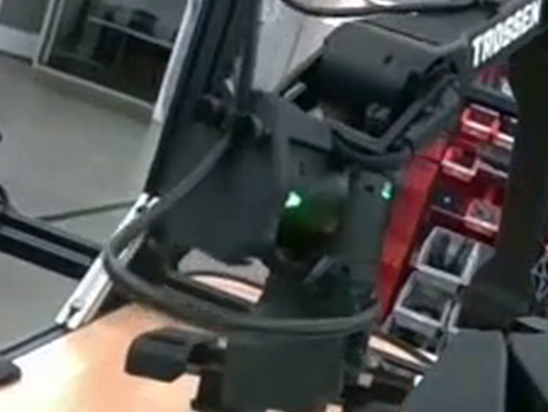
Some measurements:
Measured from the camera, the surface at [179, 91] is 30 inches away.
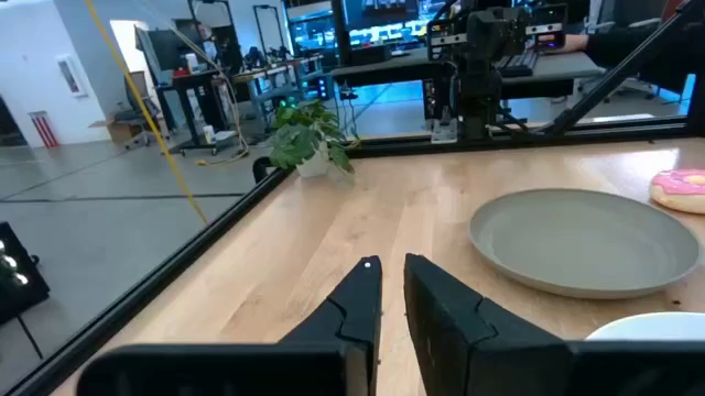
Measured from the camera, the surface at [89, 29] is 167 inches away.
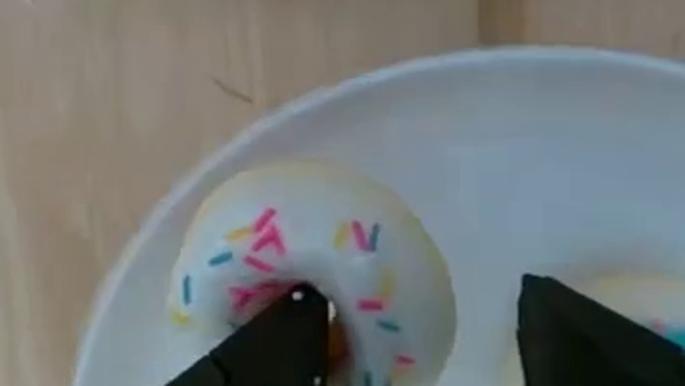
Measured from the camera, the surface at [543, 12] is 5 inches away.
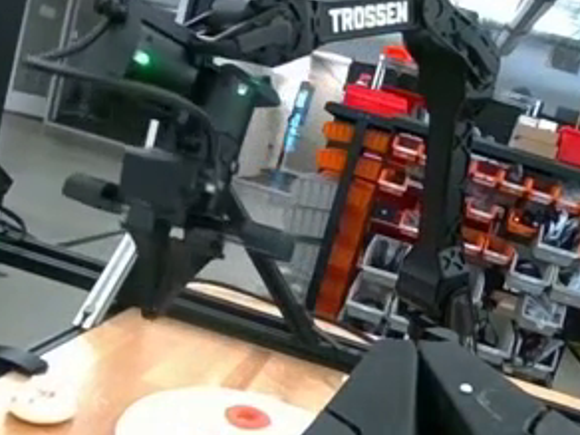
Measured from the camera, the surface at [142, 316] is 30 inches away.
